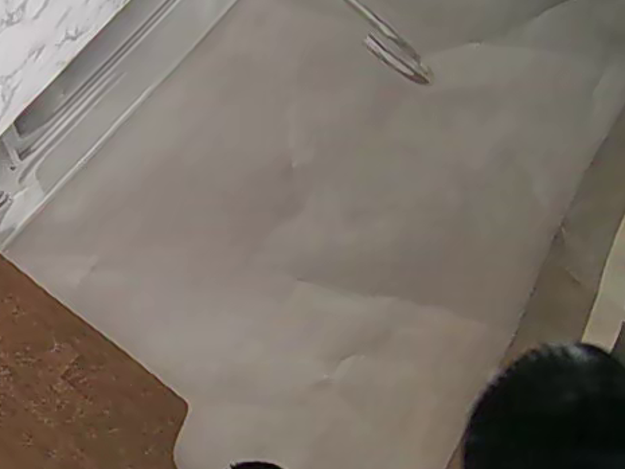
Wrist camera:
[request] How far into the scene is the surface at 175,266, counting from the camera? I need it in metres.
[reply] 0.731 meters.
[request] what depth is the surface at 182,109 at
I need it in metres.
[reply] 0.811 meters.
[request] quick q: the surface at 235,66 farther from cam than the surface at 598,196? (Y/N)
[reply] N.
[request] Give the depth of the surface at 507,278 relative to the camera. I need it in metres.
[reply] 0.906 meters.
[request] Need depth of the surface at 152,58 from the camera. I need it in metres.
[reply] 0.822 meters.
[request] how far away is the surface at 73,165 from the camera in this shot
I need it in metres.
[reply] 0.728 meters.
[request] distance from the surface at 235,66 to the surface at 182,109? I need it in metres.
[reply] 0.089 meters.
